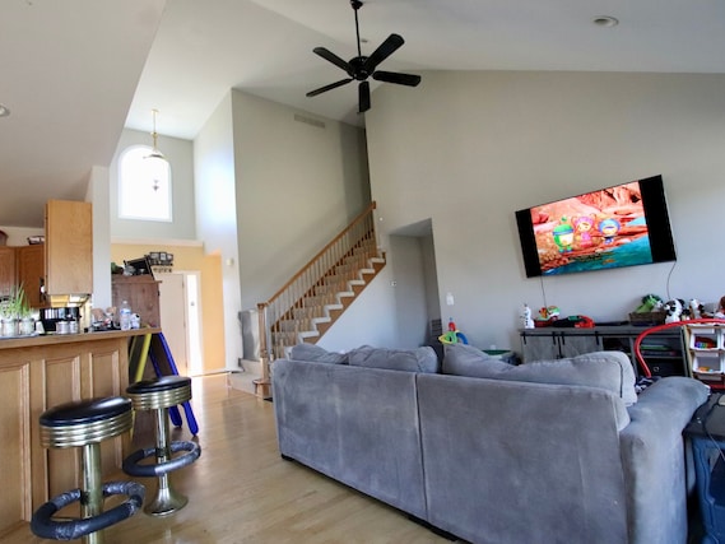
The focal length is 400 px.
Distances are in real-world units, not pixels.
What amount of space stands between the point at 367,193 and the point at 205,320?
14.9 ft

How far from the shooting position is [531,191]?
530 centimetres

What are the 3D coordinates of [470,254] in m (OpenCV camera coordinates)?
(1.59, -0.26, 5.95)

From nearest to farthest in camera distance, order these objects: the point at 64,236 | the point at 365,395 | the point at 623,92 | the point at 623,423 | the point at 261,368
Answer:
the point at 623,423 → the point at 365,395 → the point at 64,236 → the point at 623,92 → the point at 261,368

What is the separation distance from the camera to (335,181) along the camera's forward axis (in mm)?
8521

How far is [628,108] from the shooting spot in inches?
177

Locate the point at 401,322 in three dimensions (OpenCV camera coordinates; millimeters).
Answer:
(726, 954, 7458)

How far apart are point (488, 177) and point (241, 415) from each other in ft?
14.8

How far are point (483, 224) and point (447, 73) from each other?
2432 millimetres

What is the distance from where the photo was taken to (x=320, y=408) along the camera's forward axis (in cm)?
261

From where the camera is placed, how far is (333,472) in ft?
8.27

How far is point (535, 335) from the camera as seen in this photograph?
16.3 feet

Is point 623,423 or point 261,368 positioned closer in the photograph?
point 623,423

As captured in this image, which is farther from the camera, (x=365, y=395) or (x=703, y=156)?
(x=703, y=156)

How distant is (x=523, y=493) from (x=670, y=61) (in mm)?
4189

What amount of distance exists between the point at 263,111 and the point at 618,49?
5834mm

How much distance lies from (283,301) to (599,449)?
19.9ft

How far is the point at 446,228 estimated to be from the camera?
6.22 m

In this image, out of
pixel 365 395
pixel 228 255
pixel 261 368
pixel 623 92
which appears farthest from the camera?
pixel 228 255

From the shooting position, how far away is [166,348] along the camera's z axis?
3.86m

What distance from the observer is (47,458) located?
2.34 metres

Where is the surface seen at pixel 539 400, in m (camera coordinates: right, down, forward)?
(0.70, 0.51, 1.61)

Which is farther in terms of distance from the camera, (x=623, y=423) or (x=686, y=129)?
(x=686, y=129)
